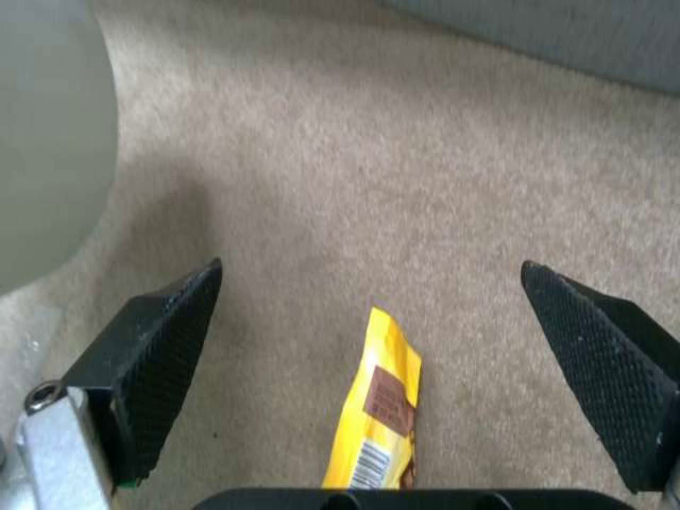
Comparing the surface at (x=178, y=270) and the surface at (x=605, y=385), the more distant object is the surface at (x=178, y=270).
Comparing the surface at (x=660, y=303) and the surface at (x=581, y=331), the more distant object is the surface at (x=660, y=303).
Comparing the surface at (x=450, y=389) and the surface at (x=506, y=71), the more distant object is the surface at (x=506, y=71).
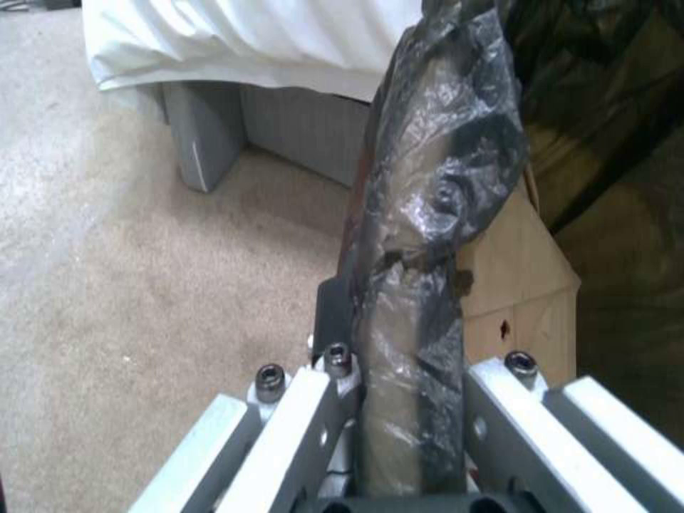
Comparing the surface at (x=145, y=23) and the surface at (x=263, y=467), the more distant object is the surface at (x=145, y=23).
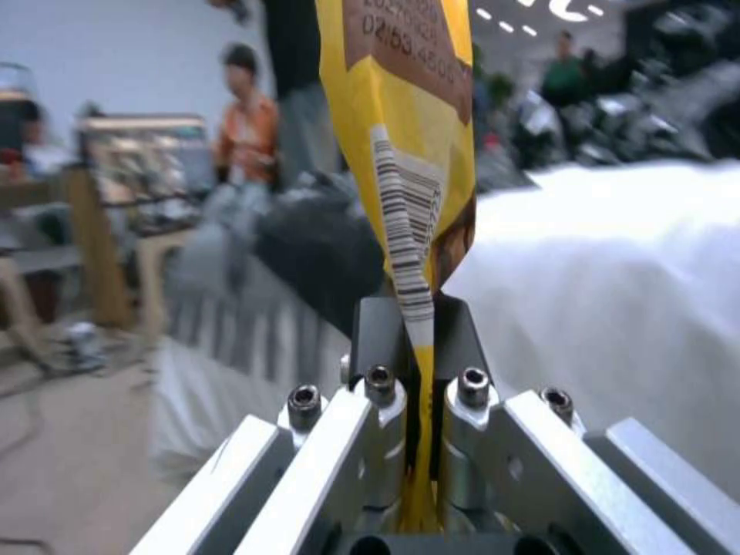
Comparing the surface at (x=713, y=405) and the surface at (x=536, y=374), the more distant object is the surface at (x=536, y=374).
